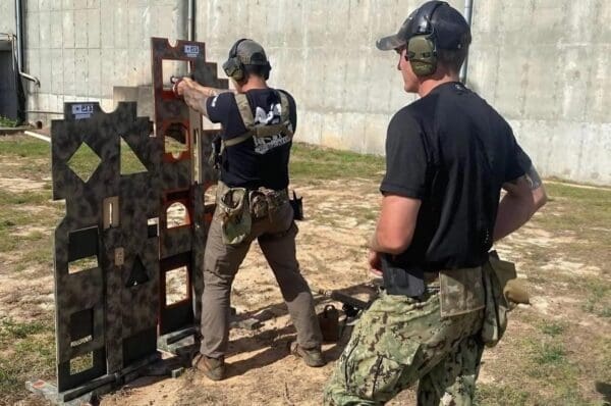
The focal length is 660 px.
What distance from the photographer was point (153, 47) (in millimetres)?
3932

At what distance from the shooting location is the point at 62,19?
18.1 m

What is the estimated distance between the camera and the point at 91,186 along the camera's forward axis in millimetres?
3604

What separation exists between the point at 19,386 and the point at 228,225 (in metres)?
1.55

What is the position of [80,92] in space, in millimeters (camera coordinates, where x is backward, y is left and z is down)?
(-18062, 6184, -3043)

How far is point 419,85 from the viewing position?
2416mm

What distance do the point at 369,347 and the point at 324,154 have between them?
11590 mm

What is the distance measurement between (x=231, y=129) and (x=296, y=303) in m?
1.20

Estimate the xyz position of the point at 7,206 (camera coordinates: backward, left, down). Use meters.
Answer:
(-8.64, 3.92, 0.05)

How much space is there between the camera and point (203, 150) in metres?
4.39

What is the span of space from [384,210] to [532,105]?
34.2 ft

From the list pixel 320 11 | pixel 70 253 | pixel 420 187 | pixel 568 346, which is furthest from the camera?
pixel 320 11

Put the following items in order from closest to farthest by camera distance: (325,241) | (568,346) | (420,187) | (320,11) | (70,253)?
(420,187)
(70,253)
(568,346)
(325,241)
(320,11)

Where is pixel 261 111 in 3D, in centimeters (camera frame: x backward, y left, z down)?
(-376, 25, -52)

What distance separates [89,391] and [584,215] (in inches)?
294

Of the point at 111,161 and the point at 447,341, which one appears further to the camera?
the point at 111,161

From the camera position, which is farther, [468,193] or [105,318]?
[105,318]

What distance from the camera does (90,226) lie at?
143 inches

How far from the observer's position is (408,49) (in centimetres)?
236

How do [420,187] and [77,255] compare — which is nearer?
[420,187]

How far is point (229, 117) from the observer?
372 cm

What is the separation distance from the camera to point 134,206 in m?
3.90

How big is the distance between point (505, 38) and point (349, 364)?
424 inches
